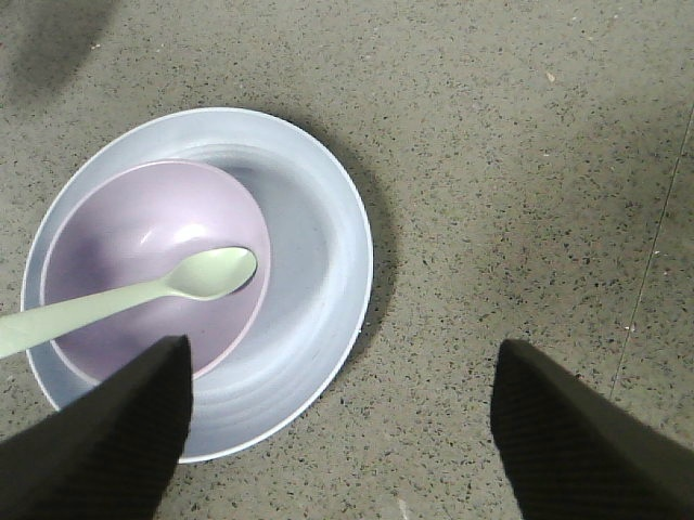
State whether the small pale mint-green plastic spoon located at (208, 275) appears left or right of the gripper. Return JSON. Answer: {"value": "left"}
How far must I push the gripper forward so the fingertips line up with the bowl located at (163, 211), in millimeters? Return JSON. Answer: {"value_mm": 233}
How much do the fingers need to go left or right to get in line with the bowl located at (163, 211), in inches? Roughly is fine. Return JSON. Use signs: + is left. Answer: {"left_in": 5}
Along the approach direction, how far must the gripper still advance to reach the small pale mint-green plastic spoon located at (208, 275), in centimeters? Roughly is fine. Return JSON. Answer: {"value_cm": 20}
